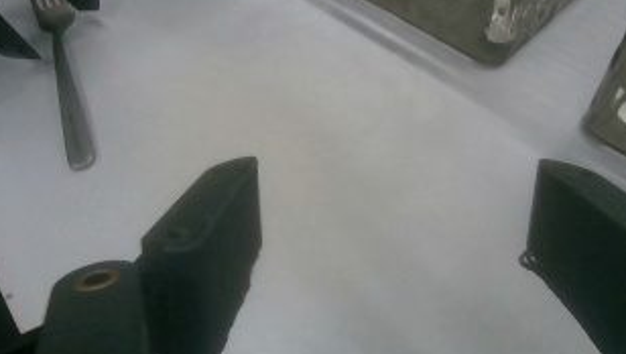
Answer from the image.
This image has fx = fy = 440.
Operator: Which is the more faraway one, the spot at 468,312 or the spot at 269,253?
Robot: the spot at 269,253
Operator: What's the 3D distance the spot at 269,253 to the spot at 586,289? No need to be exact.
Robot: They're about 14 cm apart.
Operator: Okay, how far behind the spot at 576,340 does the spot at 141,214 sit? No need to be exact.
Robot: About 6 cm further away.
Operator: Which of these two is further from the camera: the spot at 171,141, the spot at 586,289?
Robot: The spot at 171,141, I'd say.
